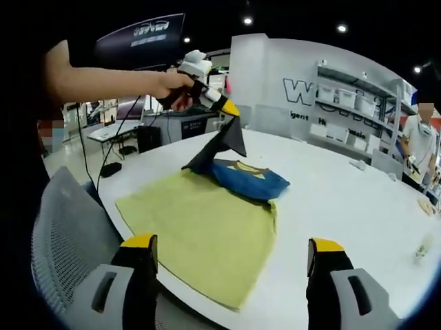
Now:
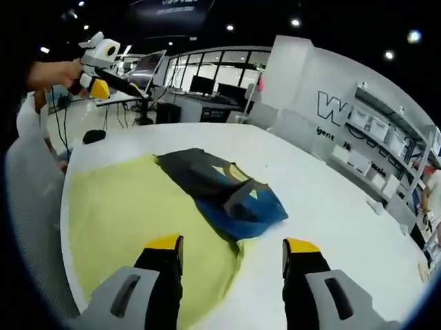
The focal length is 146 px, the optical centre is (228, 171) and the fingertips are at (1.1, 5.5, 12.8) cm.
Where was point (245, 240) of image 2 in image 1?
[271, 200]
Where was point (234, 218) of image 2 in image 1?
[257, 191]
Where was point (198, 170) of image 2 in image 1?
[219, 171]
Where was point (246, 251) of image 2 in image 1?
[275, 205]
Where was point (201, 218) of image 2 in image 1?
[237, 199]
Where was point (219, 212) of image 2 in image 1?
[246, 191]
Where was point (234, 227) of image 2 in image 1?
[261, 196]
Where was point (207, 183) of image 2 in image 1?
[229, 177]
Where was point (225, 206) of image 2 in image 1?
[248, 187]
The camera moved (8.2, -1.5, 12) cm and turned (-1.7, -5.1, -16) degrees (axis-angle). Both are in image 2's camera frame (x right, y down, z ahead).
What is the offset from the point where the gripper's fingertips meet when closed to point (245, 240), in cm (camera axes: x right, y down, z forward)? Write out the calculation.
In image 1: (271, 200)
Lens distortion: small
With the camera's turn undone = (271, 200) rotated by (1.7, 5.1, 16) degrees = (276, 209)
Disparity in x = 276 - 245 = 31 px
Pixels from centre = 276 - 228 = 48 px
Depth = (focal length * move right - pixels from centre * move ahead) / disparity = (146 * 8.2 - 48 * 12) / 31 = (1197.2 - 576) / 31 = 621.2 / 31 = 20.0 cm
Right of the camera: about 2.5 cm
Down from the camera: about 10.2 cm
From the fingertips = (right, down, depth) - fingertips = (2.5, 10.2, 20.0) - (1.1, 5.5, 12.8) = (1.4, 4.7, 7.2) cm
Would closing now pinch that exact spot? no
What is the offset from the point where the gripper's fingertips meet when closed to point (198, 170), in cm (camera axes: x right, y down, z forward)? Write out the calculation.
In image 1: (219, 171)
Lens distortion: small
With the camera's turn undone = (219, 171) rotated by (1.7, 5.1, 16) degrees = (233, 166)
Disparity in x = 233 - 198 = 35 px
Pixels from centre = 233 - 228 = 5 px
Depth = (focal length * move right - pixels from centre * move ahead) / disparity = (146 * 8.2 - 5 * 12) / 35 = (1197.2 - 60) / 35 = 1137.2 / 35 = 32.5 cm
Right of the camera: about -7.0 cm
Down from the camera: about -0.2 cm
From the fingertips = (right, down, depth) - fingertips = (-7.0, -0.2, 32.5) - (1.1, 5.5, 12.8) = (-8.1, -5.7, 19.7) cm
Would closing now pinch that exact spot? no
